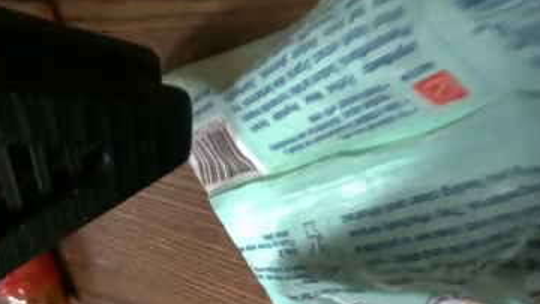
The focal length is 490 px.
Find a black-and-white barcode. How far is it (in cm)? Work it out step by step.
Location: (221, 160)
Endpoints: (202, 123), (230, 178)
Apparent size = sqrt((230 - 202)^2 + (178 - 123)^2) = 62 px
True size ≈ 1.3 cm
Distance = focal length * true size / apparent size = 490 * 1.3 / 62 = 10.3 cm
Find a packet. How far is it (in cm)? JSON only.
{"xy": [458, 159], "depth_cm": 6.7}
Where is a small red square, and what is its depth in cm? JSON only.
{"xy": [441, 89], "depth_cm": 6.2}
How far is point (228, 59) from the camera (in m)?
0.102
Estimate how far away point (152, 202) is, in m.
0.172
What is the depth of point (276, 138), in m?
0.088
